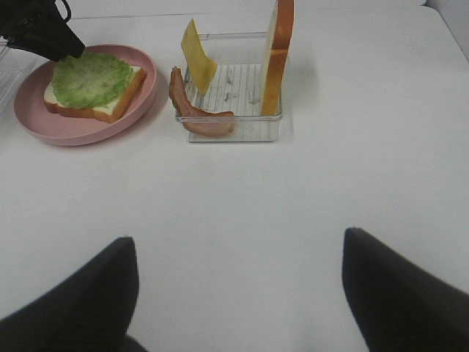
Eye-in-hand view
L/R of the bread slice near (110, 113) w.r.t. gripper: left
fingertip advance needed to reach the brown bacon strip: 34.5 cm
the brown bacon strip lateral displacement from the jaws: left: 2.0 cm
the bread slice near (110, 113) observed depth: 49.0 cm
